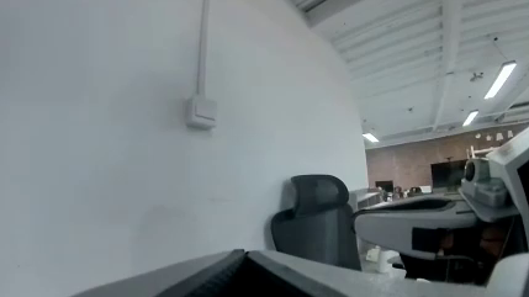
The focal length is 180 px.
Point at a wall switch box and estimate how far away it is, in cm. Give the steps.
Position in the image: (201, 111)
Edge pixels: (201, 96), (201, 128)
Size in the image = 128 - 96 = 32 px
Real size: about 9.6 cm
Depth = focal length * real size / size in the image = 180 * 9.6 / 32 = 54.0 cm
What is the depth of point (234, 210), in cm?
61.1
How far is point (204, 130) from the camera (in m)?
0.570
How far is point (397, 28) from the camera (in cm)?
147.4
